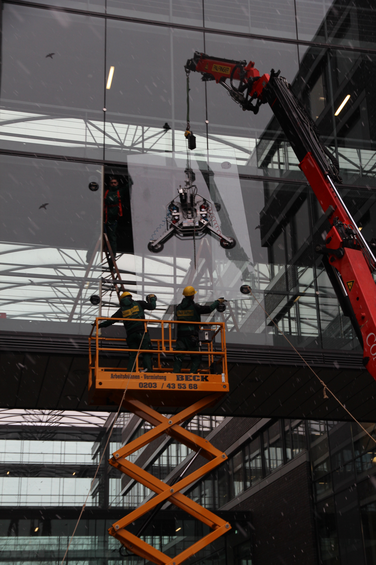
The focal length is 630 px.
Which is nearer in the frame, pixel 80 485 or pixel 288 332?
pixel 288 332

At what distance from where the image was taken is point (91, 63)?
18.8m

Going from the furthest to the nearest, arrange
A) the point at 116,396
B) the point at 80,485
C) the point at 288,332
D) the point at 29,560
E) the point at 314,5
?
the point at 80,485, the point at 29,560, the point at 314,5, the point at 288,332, the point at 116,396

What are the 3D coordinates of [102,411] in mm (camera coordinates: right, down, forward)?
(-2605, 3905, 19125)

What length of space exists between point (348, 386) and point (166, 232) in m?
6.48

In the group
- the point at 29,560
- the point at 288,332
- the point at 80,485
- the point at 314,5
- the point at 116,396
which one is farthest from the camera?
the point at 80,485

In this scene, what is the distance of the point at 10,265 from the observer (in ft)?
50.8

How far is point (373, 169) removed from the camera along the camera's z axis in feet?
62.3

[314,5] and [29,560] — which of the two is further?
[29,560]

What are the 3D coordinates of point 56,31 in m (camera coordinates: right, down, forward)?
(-3.94, -7.53, 18.94)

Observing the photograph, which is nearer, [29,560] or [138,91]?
[138,91]

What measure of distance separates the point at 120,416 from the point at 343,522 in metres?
29.1

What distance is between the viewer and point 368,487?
70.0 ft

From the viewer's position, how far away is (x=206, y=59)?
1703 centimetres

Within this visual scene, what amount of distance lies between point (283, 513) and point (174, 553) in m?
7.00

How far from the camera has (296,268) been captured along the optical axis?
57.0 ft

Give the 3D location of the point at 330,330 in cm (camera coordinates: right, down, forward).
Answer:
(374, 125, 1655)

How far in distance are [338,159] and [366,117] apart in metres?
1.78

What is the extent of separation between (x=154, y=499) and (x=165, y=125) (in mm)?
10874

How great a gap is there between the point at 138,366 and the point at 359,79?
11.8 meters

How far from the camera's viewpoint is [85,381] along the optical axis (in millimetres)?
16047

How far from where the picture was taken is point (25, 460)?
49406 millimetres

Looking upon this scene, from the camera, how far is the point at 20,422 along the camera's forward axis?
4116 cm
